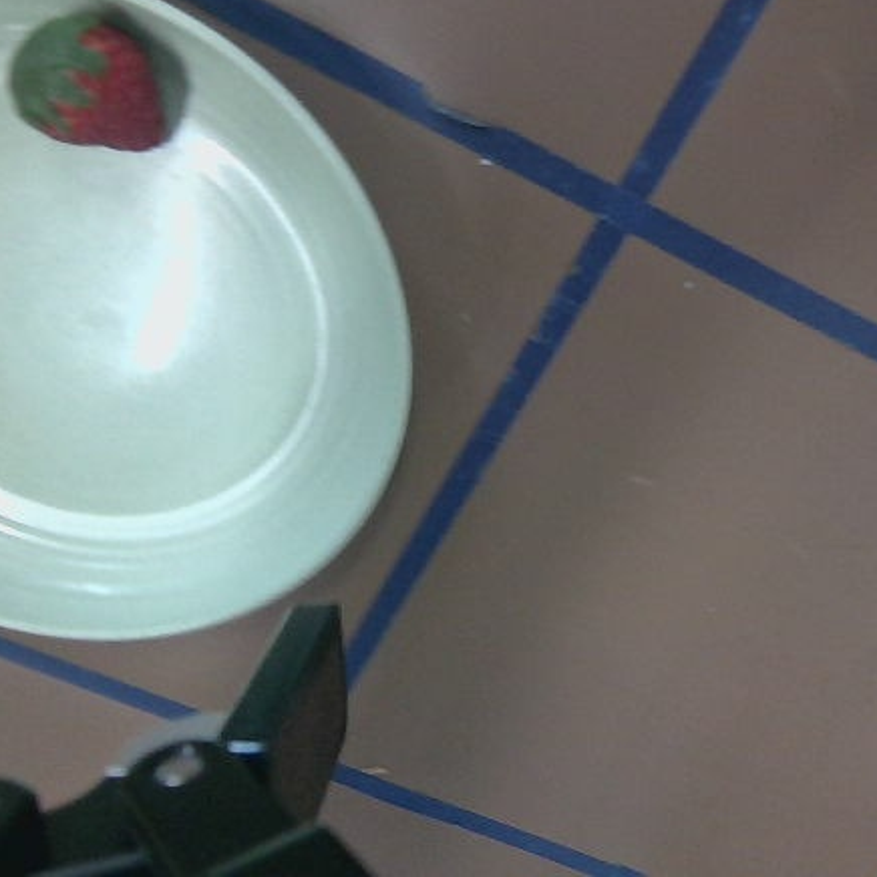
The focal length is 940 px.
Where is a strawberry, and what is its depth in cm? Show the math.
Location: (85, 87)
Endpoints: (87, 13), (87, 143)
Apparent span = 143 - 13 = 130 px
True span: about 3.0 cm
Depth = focal length * true span / apparent span = 940 * 3.0 / 130 = 21.7 cm
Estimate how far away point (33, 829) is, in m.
0.095
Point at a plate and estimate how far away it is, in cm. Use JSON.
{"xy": [151, 344], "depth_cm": 26.9}
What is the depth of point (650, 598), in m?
0.314
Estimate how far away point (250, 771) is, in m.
0.105
